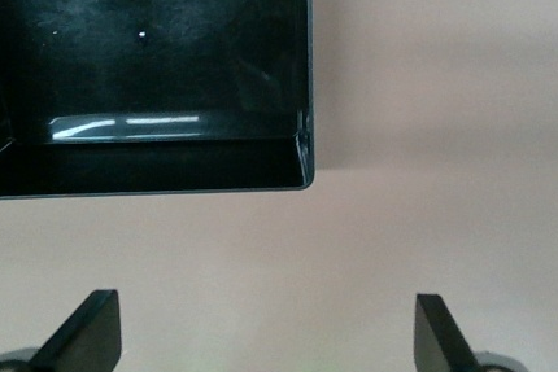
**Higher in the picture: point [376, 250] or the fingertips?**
point [376, 250]

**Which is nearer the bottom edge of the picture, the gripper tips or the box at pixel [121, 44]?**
the gripper tips

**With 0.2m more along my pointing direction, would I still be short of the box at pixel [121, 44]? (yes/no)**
yes

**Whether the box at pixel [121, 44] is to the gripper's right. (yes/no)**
no

